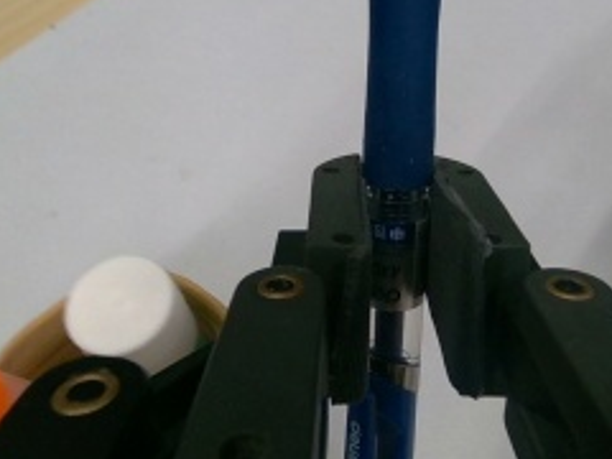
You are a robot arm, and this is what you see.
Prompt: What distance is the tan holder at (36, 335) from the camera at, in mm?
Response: 169 mm

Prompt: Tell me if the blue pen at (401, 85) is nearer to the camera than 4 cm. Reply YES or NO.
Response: NO

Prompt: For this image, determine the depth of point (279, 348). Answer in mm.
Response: 65 mm

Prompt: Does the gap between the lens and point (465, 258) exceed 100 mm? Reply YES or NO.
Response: NO

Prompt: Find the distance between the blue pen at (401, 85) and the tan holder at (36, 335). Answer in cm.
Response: 13.4 cm

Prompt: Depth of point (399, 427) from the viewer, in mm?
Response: 94 mm

